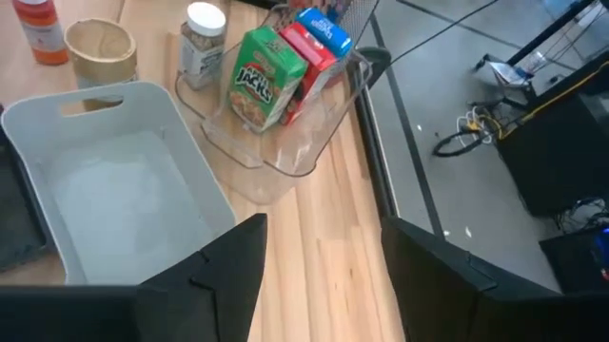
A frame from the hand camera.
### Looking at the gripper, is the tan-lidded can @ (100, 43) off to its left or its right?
Left.

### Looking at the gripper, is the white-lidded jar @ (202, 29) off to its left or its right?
Left.

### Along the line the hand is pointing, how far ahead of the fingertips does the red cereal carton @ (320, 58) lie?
30.7 cm.

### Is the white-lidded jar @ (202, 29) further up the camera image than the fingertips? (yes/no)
Yes.

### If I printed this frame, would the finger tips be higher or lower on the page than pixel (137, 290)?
Higher.

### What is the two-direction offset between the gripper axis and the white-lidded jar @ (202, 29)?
Left: 13.0 cm; up: 8.7 cm.

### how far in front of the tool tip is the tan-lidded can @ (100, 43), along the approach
22.4 cm.

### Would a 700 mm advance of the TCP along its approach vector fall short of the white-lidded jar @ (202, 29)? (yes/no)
No.

